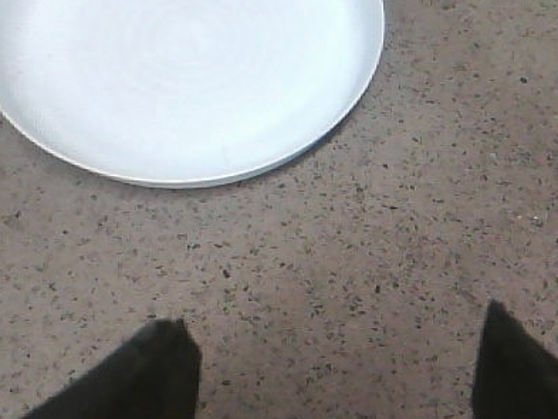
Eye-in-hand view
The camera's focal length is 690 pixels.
The spot at pixel column 334, row 378 appears at a camera distance of 0.26m.
Straight-line distance, the spot at pixel column 321, row 134 to the spot at pixel column 334, row 378: 0.10m.
The Euclidean distance from the spot at pixel column 318, row 226 to the spot at pixel column 382, row 100 measures 0.07m.
The distance between the lens and the spot at pixel column 95, row 149 is 0.31m.
The range from the camera to the spot at pixel column 530, row 171 is 0.31m.
The photo places the spot at pixel column 321, row 134 at a depth of 0.30m.
The z-distance from the camera to the spot at pixel column 56, row 271 is 0.29m.
